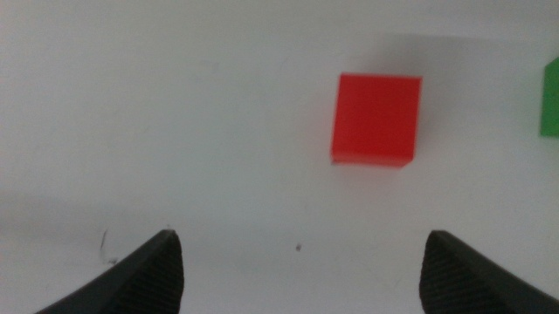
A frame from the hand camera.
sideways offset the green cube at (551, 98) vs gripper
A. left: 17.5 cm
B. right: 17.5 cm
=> B.
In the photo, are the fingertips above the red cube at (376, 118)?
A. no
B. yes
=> A.
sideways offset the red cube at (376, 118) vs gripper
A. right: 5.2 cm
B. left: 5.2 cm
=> A.
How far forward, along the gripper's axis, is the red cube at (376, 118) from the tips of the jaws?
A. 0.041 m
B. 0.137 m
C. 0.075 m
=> B.
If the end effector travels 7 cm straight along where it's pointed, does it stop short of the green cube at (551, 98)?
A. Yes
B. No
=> A.
